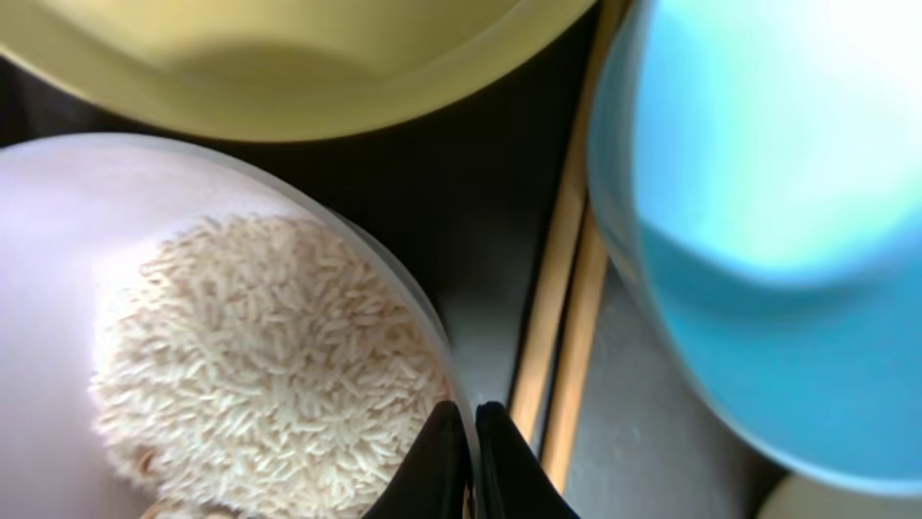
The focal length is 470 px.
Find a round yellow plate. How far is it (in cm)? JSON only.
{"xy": [225, 69], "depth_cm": 10.8}
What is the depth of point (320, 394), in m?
0.118
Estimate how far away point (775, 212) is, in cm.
12.1
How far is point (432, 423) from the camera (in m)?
0.081
